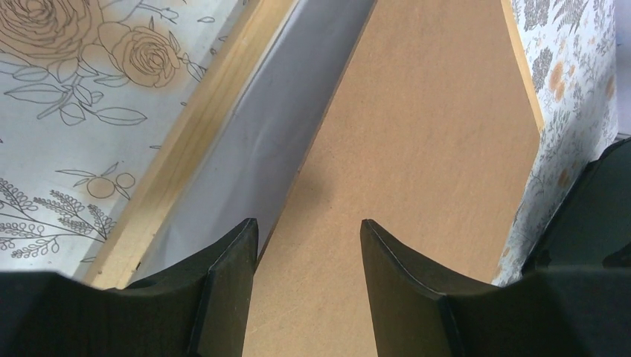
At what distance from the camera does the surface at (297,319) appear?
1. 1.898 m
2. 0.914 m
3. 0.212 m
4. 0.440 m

3.

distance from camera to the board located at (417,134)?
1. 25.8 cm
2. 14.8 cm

1.

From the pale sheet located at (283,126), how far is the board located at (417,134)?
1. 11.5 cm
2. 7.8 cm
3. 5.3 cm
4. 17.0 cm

1.

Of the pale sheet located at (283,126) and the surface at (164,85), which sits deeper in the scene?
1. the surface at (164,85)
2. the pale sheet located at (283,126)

2.

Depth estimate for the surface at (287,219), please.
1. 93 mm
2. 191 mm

2.

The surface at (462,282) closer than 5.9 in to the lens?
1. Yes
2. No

1.

